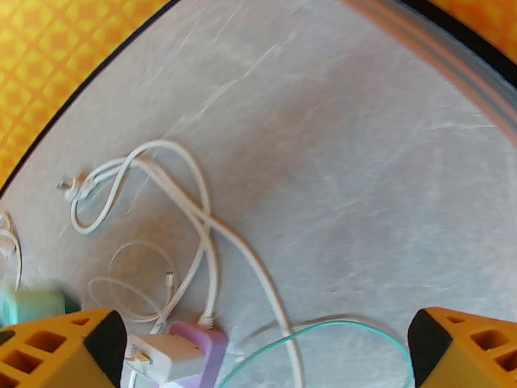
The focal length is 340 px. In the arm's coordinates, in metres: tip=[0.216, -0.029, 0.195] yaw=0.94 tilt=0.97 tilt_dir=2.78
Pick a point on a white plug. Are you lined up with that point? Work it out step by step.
White plug: at (163, 357)
Where the gripper would land, going straight down: (349, 308)
Offset right in the picture ≈ -0.131 m
Offset up in the picture ≈ -0.041 m
Picture right, in the arm's axes = (cos(yaw), sin(yaw)) = (cos(0.94), sin(0.94)) = (0.590, 0.808)
Picture up, in the arm's axes = (-sin(yaw), cos(yaw)) = (-0.808, 0.590)
Move = offset right × picture right + offset up × picture up = -0.131 × (0.590, 0.808) + (-0.041) × (-0.808, 0.590) = (-0.044, -0.130) m
New position = tip + move = (0.216, -0.029) + (-0.044, -0.130) = (0.172, -0.159) m
Length of the move = √((-0.044)² + (-0.130)²) = 0.137 m
Lined up (within 0.02 m)? 0.137 ≥ 0.02, so no
